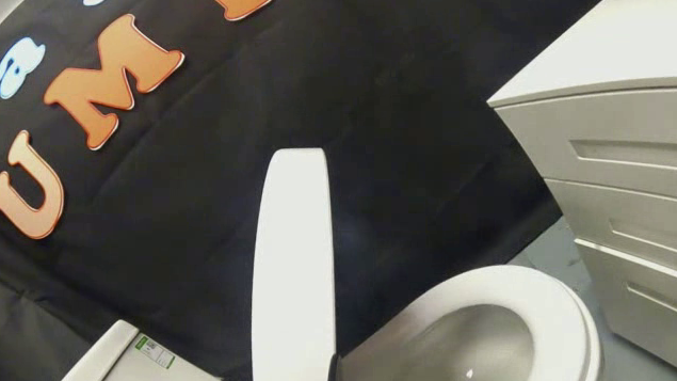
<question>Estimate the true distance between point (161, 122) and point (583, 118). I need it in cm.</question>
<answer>approx. 92 cm</answer>
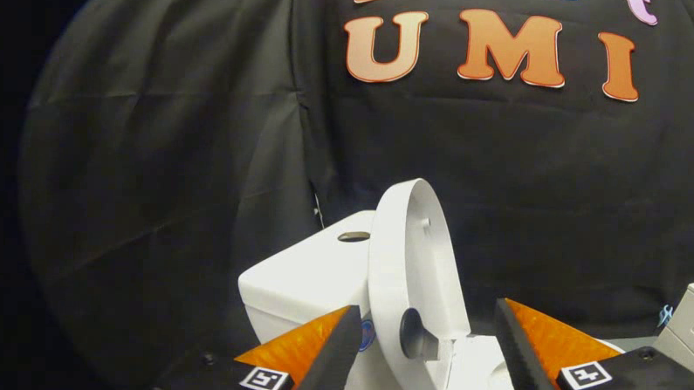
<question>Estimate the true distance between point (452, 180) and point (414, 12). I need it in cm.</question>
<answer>approx. 75 cm</answer>
